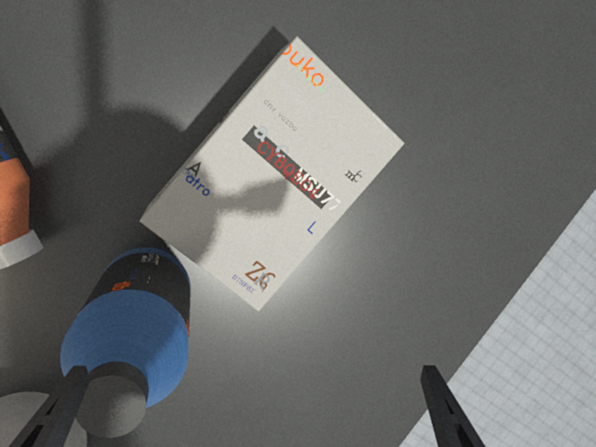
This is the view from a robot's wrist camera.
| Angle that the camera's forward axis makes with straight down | 16 deg |
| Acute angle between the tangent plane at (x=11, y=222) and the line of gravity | 41 deg |
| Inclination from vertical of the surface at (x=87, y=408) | 90 deg |
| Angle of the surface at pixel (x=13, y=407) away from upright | 7 deg |
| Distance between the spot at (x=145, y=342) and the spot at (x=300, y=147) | 14 cm |
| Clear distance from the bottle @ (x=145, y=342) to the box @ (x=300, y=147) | 2 cm |
